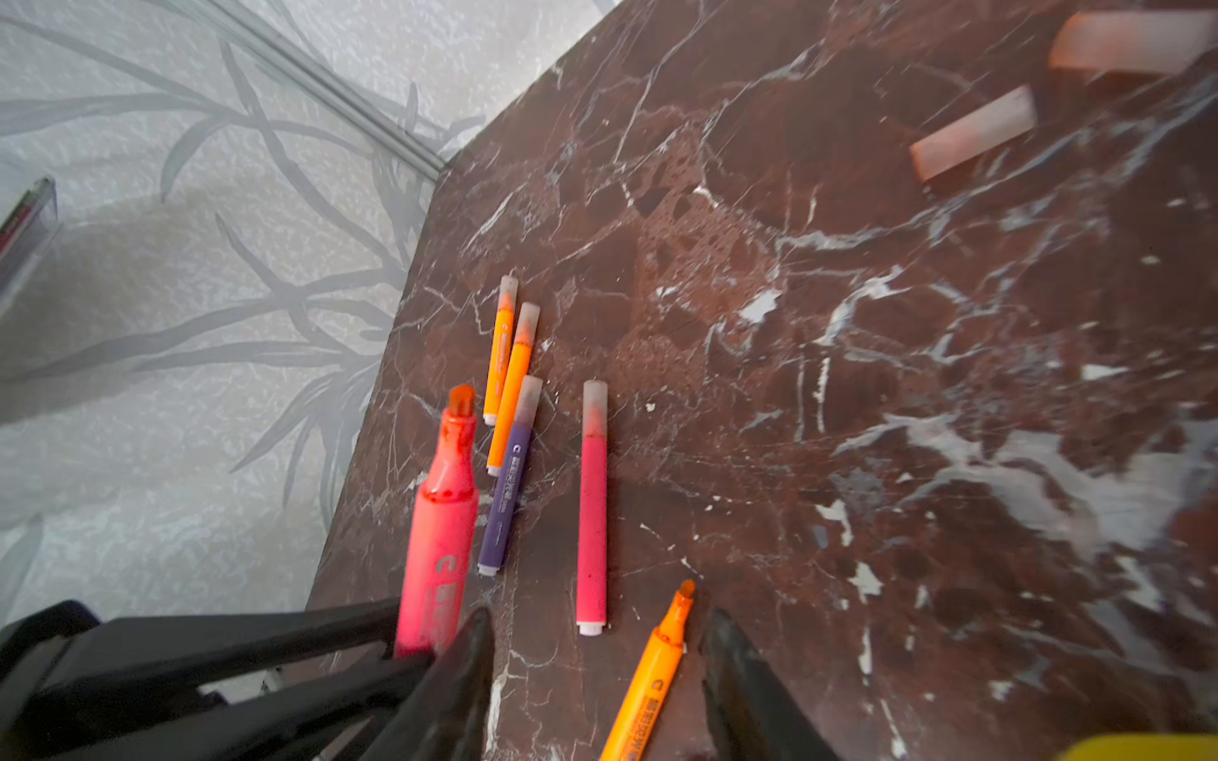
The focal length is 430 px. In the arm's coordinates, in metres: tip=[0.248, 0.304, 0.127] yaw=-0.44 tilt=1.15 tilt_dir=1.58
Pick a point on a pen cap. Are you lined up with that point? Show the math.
Pen cap: at (594, 389)
Going straight down, the gripper lands at: (794, 627)
Error right in the image ≈ -0.091 m
Error up in the image ≈ 0.127 m
Image right, in the arm's axes = (cos(yaw), sin(yaw)) = (cos(-0.44), sin(-0.44)) = (0.905, -0.426)
Image up, in the arm's axes = (-sin(yaw), cos(yaw)) = (0.426, 0.905)
Move = error right × image right + error up × image up = -0.091 × (0.905, -0.426) + 0.127 × (0.426, 0.905) = (-0.028, 0.154) m
Target = tip + move = (0.248, 0.304) + (-0.028, 0.154) = (0.220, 0.458) m
Length of the move = √((-0.028)² + 0.154²) = 0.157 m
Lined up (within 0.02 m)? 0.157 ≥ 0.02, so no
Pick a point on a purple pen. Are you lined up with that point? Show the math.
Purple pen: at (530, 387)
Going straight down, the gripper lands at: (794, 627)
Error right in the image ≈ -0.154 m
Error up in the image ≈ 0.152 m
Image right, in the arm's axes = (cos(yaw), sin(yaw)) = (cos(-0.44), sin(-0.44)) = (0.905, -0.426)
Image up, in the arm's axes = (-sin(yaw), cos(yaw)) = (0.426, 0.905)
Move = error right × image right + error up × image up = -0.154 × (0.905, -0.426) + 0.152 × (0.426, 0.905) = (-0.075, 0.203) m
Target = tip + move = (0.248, 0.304) + (-0.075, 0.203) = (0.173, 0.507) m
Length of the move = √((-0.075)² + 0.203²) = 0.216 m
Lined up (within 0.02 m)? 0.216 ≥ 0.02, so no
